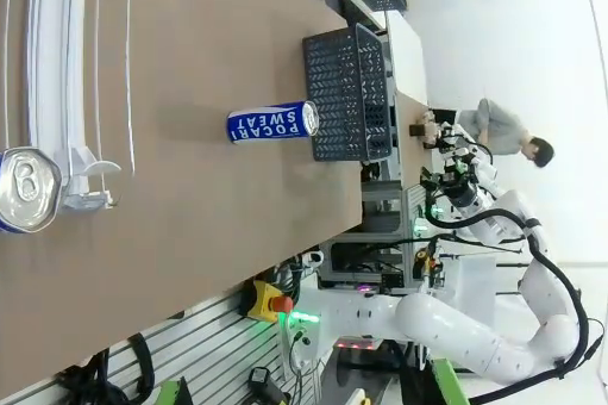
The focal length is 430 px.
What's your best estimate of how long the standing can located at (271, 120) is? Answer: 14.1 centimetres
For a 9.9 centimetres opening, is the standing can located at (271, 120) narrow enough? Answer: yes
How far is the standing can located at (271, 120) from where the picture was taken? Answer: 60.7 centimetres
